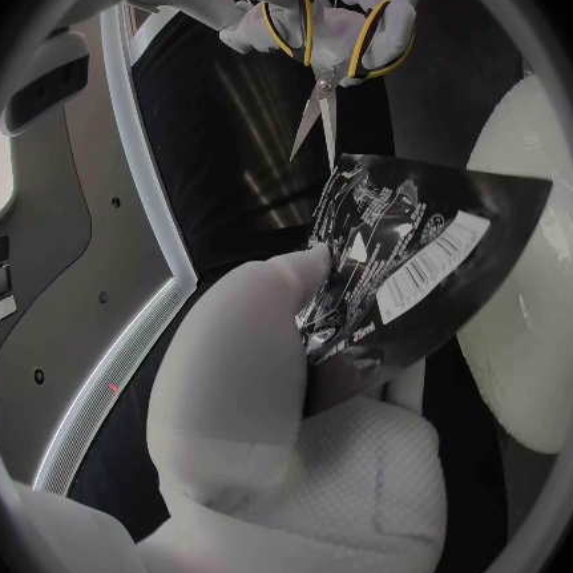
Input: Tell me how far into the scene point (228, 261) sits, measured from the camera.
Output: approx. 1.43m
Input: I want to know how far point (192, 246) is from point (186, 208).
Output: approx. 0.27m
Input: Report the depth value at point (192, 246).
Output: approx. 1.39m
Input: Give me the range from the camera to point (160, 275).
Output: approx. 1.25m
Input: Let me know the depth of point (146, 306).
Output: approx. 1.16m
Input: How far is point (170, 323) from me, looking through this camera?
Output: approx. 1.32m
